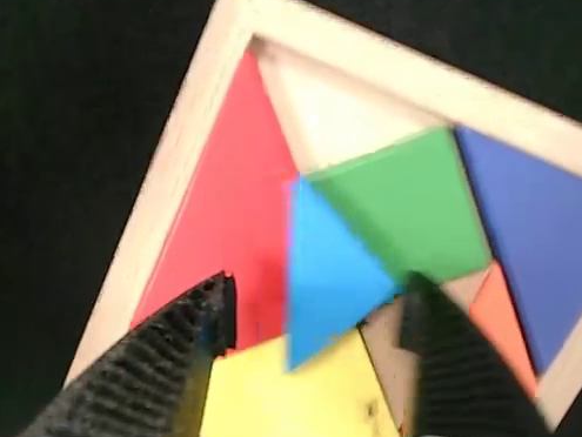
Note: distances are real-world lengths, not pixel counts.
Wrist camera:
(1) Point (136, 114) is how far from point (550, 361)?
Solution: ~12.3 cm
(2) Report the point-to-point distance between point (161, 94) and point (380, 52).
Solution: ~5.5 cm
(3) Work out how far point (104, 303) is from the camera's viewpoint.
Solution: ~13.9 cm
(4) How far from the camera would you say point (172, 52) is?
Solution: ~13.3 cm
(5) Camera-to-point (136, 114) range?
Solution: ~13.6 cm
